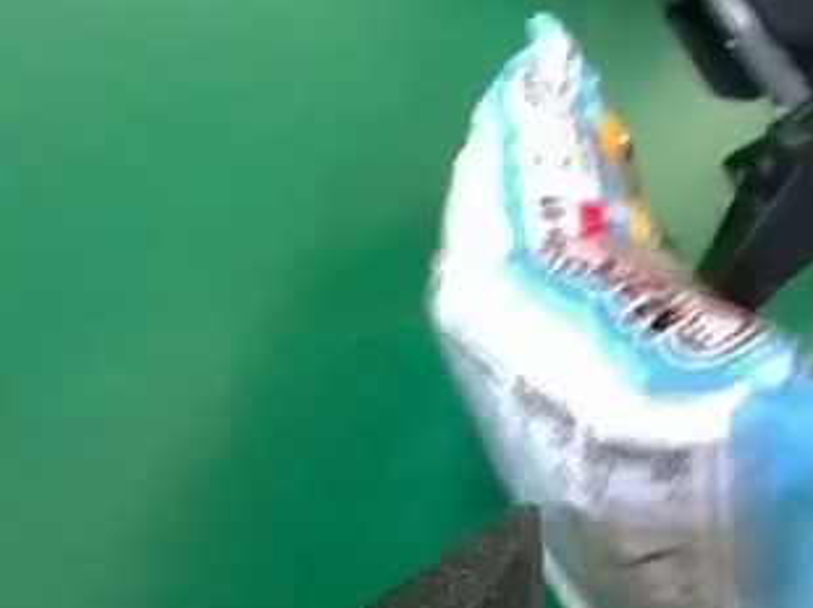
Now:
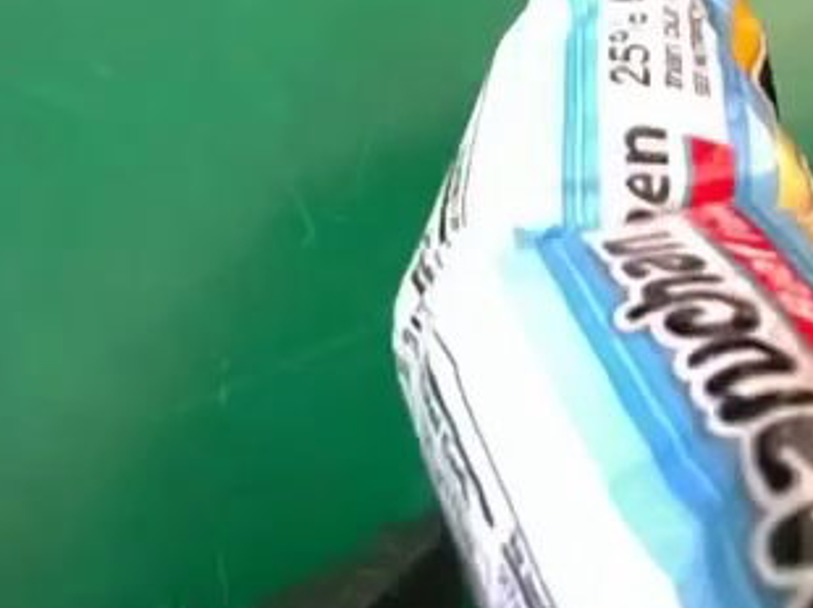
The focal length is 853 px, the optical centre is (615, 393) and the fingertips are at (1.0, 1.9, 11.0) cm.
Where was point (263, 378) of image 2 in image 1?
[319, 361]
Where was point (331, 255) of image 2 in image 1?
[352, 287]
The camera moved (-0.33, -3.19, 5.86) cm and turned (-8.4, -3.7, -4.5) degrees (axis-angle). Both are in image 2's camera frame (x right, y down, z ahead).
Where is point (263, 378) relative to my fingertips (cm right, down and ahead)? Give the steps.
In image 1: (319, 361)
Lens distortion: small
Without the rotation = (319, 361) rotated by (8.4, 3.7, 4.5) degrees = (383, 215)
Disparity in y = 215 - 378 = -163 px
Pixels from centre = 215 - 393 = -178 px
Depth = (focal length * move down - pixels from centre * move ahead) / disparity = (853 * (-3.19) - (-178) * 5.86) / (-163) = (-2721.07 - (-1043.08)) / (-163) = -1677.99 / (-163) = 10.3 cm
Right of the camera = (x - centre x) * depth / focal length = (263 - 615) * 10.3 / 853 = -4.3 cm
Down from the camera = (y - centre y) * depth / focal length = (378 - 393) * 10.3 / 853 = -0.2 cm
From the fingertips = (right, down, depth) - fingertips = (-4.3, -0.2, 10.3) - (1.0, 1.9, 11.0) = (-5.3, -2.1, -0.7) cm
If I closed now, would that point be between the fingertips? no
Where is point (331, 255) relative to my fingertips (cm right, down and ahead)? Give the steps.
In image 1: (352, 287)
Lens distortion: small
Without the rotation = (352, 287) rotated by (8.4, 3.7, 4.5) degrees = (418, 141)
Disparity in y = 141 - 255 = -114 px
Pixels from centre = 141 - 393 = -252 px
Depth = (focal length * move down - pixels from centre * move ahead) / disparity = (853 * (-3.19) - (-252) * 5.86) / (-114) = (-2721.07 - (-1476.72)) / (-114) = -1244.35 / (-114) = 10.9 cm
Right of the camera = (x - centre x) * depth / focal length = (331 - 615) * 10.9 / 853 = -3.6 cm
Down from the camera = (y - centre y) * depth / focal length = (255 - 393) * 10.9 / 853 = -1.8 cm
From the fingertips = (right, down, depth) - fingertips = (-3.6, -1.8, 10.9) - (1.0, 1.9, 11.0) = (-4.6, -3.7, -0.1) cm
If I closed now, would that point be between the fingertips? no
